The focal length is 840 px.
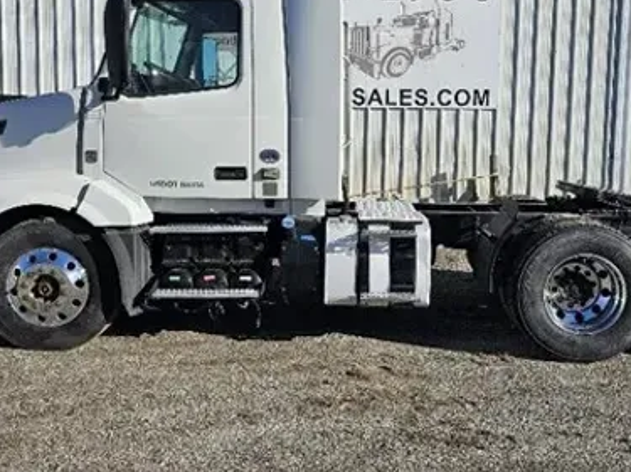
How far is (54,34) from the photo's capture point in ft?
39.1

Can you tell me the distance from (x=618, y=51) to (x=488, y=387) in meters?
7.57

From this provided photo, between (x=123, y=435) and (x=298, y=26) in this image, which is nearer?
(x=123, y=435)

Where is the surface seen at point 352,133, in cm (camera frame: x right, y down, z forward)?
(51, -141, 1145)

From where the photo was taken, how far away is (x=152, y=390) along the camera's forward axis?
5.34 m

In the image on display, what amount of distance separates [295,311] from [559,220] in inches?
99.7

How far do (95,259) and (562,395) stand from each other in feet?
11.1

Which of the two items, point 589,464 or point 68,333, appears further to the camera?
point 68,333

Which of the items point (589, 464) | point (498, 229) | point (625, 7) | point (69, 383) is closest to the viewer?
point (589, 464)

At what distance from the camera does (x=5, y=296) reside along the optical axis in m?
6.13

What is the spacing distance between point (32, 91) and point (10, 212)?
6.40 m

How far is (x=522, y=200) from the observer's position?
715 cm

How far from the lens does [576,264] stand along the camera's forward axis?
19.9 feet

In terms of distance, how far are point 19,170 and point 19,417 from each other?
6.97 feet

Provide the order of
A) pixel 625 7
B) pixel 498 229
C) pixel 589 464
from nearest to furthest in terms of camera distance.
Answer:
pixel 589 464, pixel 498 229, pixel 625 7

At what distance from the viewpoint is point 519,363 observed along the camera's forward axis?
19.7ft

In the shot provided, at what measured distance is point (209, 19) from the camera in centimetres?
606

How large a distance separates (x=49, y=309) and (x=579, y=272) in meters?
3.85

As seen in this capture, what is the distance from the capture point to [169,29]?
6.07m

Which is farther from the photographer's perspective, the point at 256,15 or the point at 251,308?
the point at 251,308

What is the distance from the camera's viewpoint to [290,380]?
558cm

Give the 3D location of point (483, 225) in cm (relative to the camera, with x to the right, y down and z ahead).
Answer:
(138, -8, 683)

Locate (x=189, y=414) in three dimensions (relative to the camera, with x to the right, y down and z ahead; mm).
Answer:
(-722, 1021, 4909)
